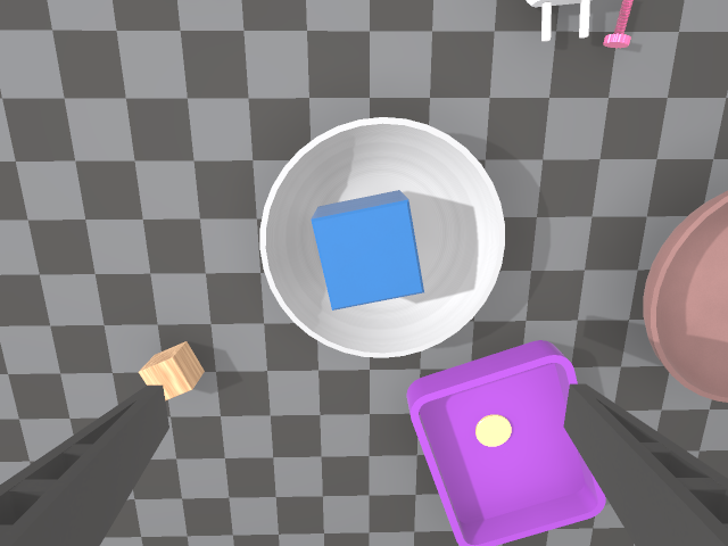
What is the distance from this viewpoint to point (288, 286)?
0.245m

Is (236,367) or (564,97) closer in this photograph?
(564,97)

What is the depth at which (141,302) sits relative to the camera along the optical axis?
27.2 centimetres

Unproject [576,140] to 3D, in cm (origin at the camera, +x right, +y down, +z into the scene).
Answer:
(11.8, -7.4, 25.1)

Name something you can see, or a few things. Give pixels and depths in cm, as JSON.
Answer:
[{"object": "tray", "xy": [515, 469], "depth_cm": 30.7}, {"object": "block", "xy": [367, 249], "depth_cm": 21.1}, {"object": "coin", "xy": [493, 430], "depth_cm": 29.6}, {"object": "bolt", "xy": [620, 29], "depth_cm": 22.8}, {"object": "cube", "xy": [173, 370], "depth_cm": 26.0}, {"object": "bowl", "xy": [440, 223], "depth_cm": 25.7}]

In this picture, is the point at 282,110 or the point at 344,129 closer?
the point at 344,129

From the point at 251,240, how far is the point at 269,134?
61mm

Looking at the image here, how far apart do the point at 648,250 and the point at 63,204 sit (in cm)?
34.2

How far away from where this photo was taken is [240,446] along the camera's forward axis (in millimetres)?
301

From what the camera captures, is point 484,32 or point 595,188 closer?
point 484,32

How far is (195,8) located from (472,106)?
15.2cm

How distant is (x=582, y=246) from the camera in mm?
268

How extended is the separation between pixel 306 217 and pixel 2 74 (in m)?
0.174

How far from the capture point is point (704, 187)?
0.851ft

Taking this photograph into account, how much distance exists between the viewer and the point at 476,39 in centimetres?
23.5

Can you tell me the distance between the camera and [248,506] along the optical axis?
315 mm

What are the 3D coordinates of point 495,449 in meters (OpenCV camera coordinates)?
(0.088, 0.119, 0.303)

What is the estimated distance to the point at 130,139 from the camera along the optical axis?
246mm
